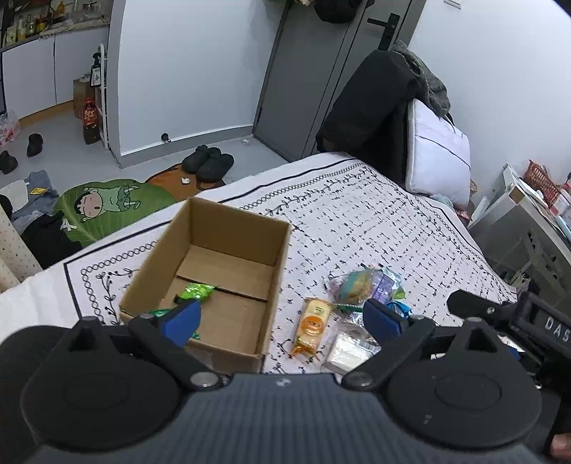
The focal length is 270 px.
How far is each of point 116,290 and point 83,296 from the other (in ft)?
0.178

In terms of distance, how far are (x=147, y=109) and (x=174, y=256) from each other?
3.595 ft

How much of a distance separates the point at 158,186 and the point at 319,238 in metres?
0.933

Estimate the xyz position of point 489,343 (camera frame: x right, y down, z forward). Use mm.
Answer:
(71, 36, 65)

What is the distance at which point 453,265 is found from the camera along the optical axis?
52.1cm

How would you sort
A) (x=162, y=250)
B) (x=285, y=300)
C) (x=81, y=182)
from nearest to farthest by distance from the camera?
(x=162, y=250) → (x=285, y=300) → (x=81, y=182)

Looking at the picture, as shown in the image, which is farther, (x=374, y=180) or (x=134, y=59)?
(x=134, y=59)

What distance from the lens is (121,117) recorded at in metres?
0.990

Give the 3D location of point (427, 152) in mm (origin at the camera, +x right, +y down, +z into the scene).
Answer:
(413, -244, 648)

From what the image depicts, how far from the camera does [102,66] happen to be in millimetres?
906

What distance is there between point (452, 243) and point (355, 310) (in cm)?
40.4

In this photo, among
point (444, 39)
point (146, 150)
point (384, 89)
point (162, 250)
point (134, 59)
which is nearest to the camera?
point (162, 250)

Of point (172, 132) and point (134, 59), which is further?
point (172, 132)

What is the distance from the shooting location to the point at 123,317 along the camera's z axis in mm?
218

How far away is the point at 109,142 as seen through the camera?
1182 millimetres

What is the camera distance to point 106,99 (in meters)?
1.021

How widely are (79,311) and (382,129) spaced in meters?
0.789

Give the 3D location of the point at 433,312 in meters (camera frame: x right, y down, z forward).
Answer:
(0.274, 0.136, 0.413)

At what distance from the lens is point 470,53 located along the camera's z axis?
654mm

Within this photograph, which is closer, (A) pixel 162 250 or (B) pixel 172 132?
(A) pixel 162 250

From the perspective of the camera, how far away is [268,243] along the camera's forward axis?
0.381m

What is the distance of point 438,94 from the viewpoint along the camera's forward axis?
0.660 metres

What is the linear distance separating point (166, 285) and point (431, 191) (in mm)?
712
